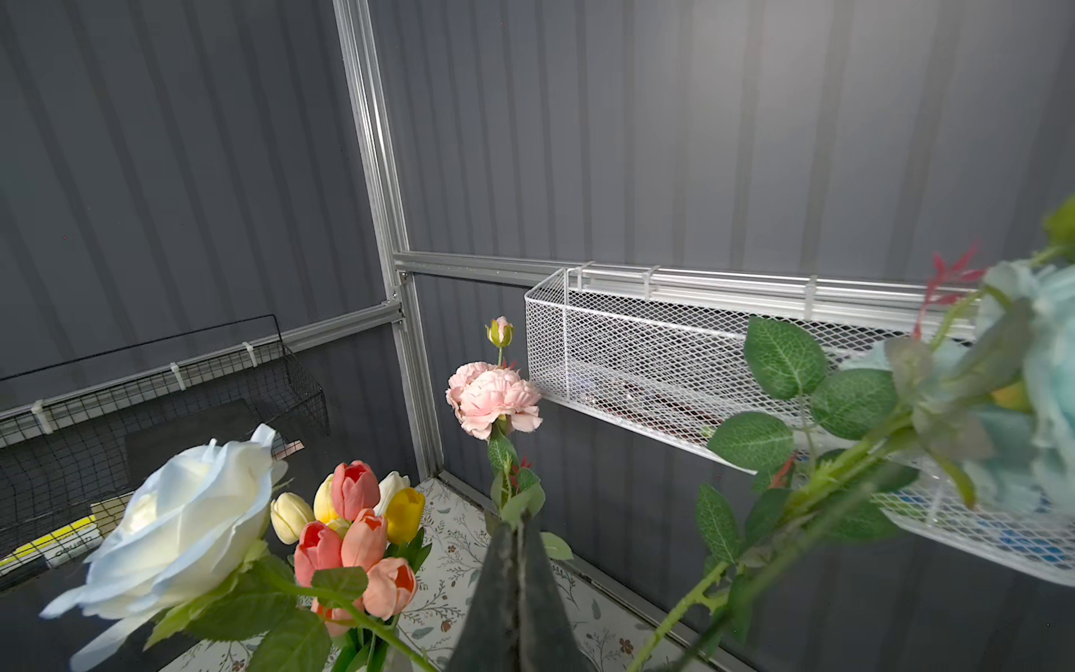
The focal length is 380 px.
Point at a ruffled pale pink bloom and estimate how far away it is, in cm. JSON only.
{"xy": [498, 393], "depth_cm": 32.8}
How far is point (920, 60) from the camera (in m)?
0.257
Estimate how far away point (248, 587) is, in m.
0.185
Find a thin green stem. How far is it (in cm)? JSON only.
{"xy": [718, 570], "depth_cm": 21.7}
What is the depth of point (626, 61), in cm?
38.6
